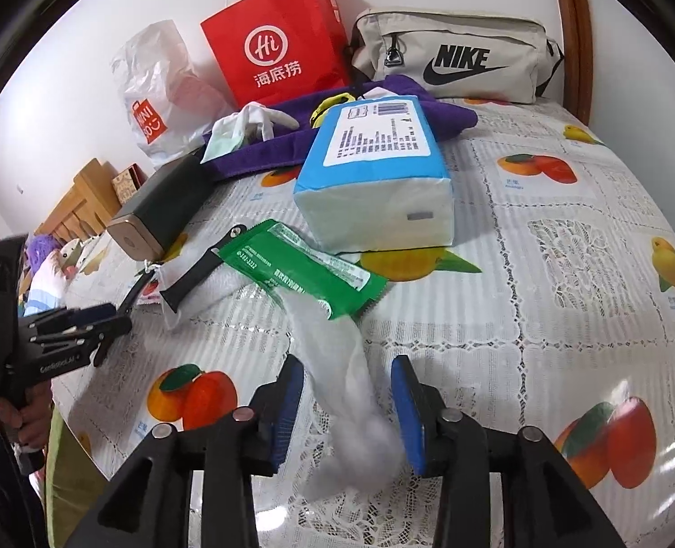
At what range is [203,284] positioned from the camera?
20.5 cm

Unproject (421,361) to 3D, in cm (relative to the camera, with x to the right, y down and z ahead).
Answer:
(4.1, 4.2, 12.5)

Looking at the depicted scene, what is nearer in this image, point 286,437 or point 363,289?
point 286,437

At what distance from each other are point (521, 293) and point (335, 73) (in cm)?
45.9

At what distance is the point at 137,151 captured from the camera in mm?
683

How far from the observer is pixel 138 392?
0.512 feet

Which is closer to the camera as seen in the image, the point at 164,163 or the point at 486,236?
the point at 486,236

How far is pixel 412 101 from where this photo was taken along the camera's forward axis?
0.206 meters

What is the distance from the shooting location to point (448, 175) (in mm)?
131

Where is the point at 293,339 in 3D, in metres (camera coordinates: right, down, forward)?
(-0.023, 0.034, 0.143)

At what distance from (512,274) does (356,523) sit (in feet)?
0.508

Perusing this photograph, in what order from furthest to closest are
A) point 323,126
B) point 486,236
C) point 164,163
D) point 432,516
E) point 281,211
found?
point 164,163 > point 281,211 > point 323,126 > point 486,236 > point 432,516

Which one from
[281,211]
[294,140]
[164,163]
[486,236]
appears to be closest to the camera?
[486,236]

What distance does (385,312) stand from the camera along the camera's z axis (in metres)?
0.149

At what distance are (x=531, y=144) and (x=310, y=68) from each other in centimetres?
37.4

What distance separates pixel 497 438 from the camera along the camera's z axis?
0.062 m

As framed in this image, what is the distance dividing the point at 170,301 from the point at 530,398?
249mm

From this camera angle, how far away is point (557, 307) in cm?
11.8

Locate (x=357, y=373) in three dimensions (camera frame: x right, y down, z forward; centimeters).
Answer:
(0.9, 4.5, 12.0)

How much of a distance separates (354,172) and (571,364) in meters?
0.156

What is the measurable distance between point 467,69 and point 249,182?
0.372m

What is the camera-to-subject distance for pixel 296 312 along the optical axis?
0.151m

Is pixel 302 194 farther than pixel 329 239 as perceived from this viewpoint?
No
